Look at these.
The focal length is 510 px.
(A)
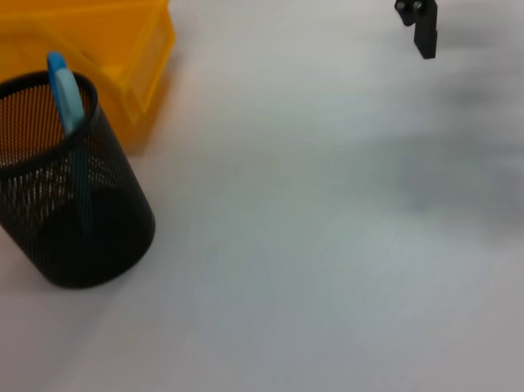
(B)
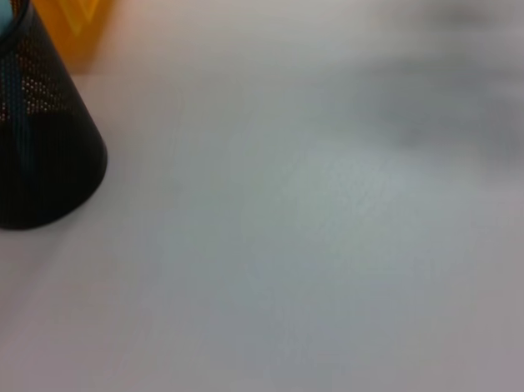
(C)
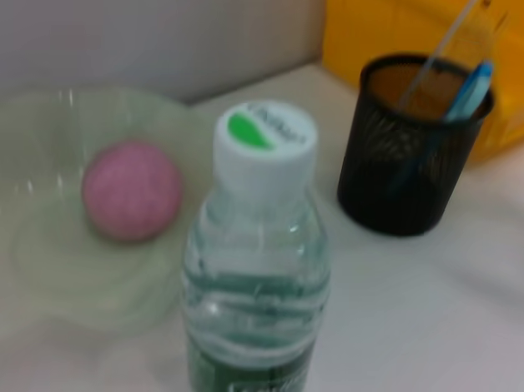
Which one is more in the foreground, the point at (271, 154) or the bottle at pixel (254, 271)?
The point at (271, 154)
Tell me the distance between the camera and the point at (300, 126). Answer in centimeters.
Roughly 16.1 centimetres
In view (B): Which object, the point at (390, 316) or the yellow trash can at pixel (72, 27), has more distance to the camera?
The yellow trash can at pixel (72, 27)
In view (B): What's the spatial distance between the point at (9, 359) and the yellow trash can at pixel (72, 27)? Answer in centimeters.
Roughly 19.8 centimetres
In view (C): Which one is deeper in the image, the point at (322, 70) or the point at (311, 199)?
The point at (322, 70)
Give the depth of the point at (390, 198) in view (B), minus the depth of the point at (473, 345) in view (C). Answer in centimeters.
-4.4 centimetres
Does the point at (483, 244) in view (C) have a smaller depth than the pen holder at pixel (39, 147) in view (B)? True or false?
False
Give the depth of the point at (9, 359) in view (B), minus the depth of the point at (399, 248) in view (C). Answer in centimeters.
-13.0 centimetres
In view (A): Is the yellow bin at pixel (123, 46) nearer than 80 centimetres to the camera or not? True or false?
True
